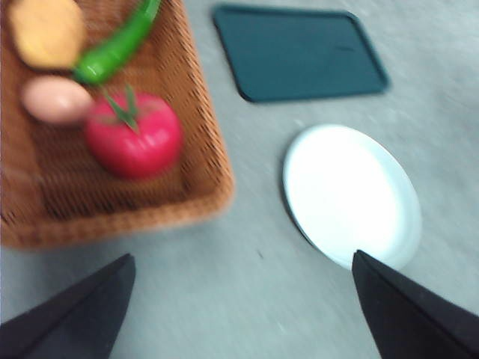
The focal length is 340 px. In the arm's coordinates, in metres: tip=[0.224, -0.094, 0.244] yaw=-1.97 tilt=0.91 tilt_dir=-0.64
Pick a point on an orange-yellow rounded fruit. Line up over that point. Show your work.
Orange-yellow rounded fruit: at (46, 31)
Where the gripper would land: (174, 330)
Error right in the image ~ -0.151 m
Error up in the image ~ 0.239 m
Image right, in the arm's axes = (cos(yaw), sin(yaw)) = (cos(-1.97), sin(-1.97)) = (-0.389, -0.921)
Image up, in the arm's axes = (-sin(yaw), cos(yaw)) = (0.921, -0.389)
Move = error right * image right + error up * image up = -0.151 * (-0.389, -0.921) + 0.239 * (0.921, -0.389) = (0.279, 0.046) m
New position = tip + move = (0.224, -0.094) + (0.279, 0.046) = (0.503, -0.048) m
Distance to move = sqrt(0.279**2 + 0.046**2) = 0.283 m
Lined up already (within 0.02 m)? 0.283 >= 0.02, so no
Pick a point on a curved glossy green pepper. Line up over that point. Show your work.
Curved glossy green pepper: at (116, 46)
Where the gripper would land: (174, 330)
Error right in the image ~ -0.094 m
Error up in the image ~ 0.265 m
Image right, in the arm's axes = (cos(yaw), sin(yaw)) = (cos(-1.97), sin(-1.97)) = (-0.389, -0.921)
Image up, in the arm's axes = (-sin(yaw), cos(yaw)) = (0.921, -0.389)
Move = error right * image right + error up * image up = -0.094 * (-0.389, -0.921) + 0.265 * (0.921, -0.389) = (0.281, -0.017) m
New position = tip + move = (0.224, -0.094) + (0.281, -0.017) = (0.505, -0.111) m
Distance to move = sqrt(0.281**2 + (-0.017)**2) = 0.282 m
Lined up already (within 0.02 m)? 0.282 >= 0.02, so no
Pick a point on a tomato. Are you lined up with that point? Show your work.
Tomato: at (133, 136)
Where the gripper would land: (174, 330)
Error right in the image ~ -0.058 m
Error up in the image ~ 0.138 m
Image right, in the arm's axes = (cos(yaw), sin(yaw)) = (cos(-1.97), sin(-1.97)) = (-0.389, -0.921)
Image up, in the arm's axes = (-sin(yaw), cos(yaw)) = (0.921, -0.389)
Move = error right * image right + error up * image up = -0.058 * (-0.389, -0.921) + 0.138 * (0.921, -0.389) = (0.150, 0.000) m
New position = tip + move = (0.224, -0.094) + (0.150, 0.000) = (0.374, -0.094) m
Distance to move = sqrt(0.150**2 + 0.000**2) = 0.150 m
Lined up (within 0.02 m)? 0.150 >= 0.02, so no
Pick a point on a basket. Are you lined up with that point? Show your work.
Basket: at (203, 142)
Where the gripper would land: (174, 330)
Error right in the image ~ 0.004 m
Error up in the image ~ 0.166 m
Image right, in the arm's axes = (cos(yaw), sin(yaw)) = (cos(-1.97), sin(-1.97)) = (-0.389, -0.921)
Image up, in the arm's axes = (-sin(yaw), cos(yaw)) = (0.921, -0.389)
Move = error right * image right + error up * image up = 0.004 * (-0.389, -0.921) + 0.166 * (0.921, -0.389) = (0.151, -0.068) m
New position = tip + move = (0.224, -0.094) + (0.151, -0.068) = (0.375, -0.162) m
Distance to move = sqrt(0.151**2 + (-0.068)**2) = 0.166 m
Lined up (within 0.02 m)? 0.166 >= 0.02, so no
